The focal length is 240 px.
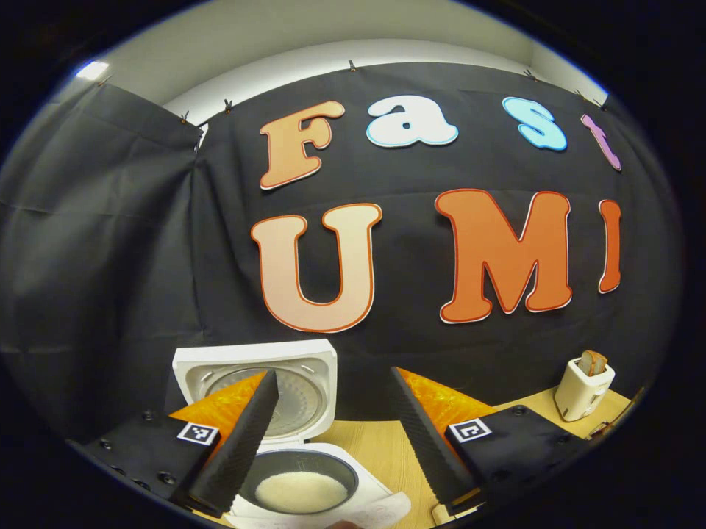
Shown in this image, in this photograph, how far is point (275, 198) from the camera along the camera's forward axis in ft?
1.913

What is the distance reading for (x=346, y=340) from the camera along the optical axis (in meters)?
0.508

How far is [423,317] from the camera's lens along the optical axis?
473 mm

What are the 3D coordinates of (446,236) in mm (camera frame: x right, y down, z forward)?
(191, -64, 453)

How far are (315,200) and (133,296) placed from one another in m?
0.587

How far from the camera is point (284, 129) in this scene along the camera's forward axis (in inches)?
24.38

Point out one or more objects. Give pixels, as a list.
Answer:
- white rice cooker (301, 450)

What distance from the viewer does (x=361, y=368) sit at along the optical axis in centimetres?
51.2

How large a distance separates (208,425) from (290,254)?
0.510 meters

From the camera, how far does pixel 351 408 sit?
546 millimetres

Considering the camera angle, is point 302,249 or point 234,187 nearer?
point 302,249

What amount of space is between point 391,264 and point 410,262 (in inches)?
1.57

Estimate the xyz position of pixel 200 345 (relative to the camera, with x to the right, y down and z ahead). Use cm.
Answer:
(-47.5, 29.3, 58.6)

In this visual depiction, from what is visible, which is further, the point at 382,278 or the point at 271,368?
the point at 382,278

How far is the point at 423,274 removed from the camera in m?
0.468

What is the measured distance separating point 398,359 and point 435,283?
0.700ft

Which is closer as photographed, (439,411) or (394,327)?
(439,411)

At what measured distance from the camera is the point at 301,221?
0.544 m
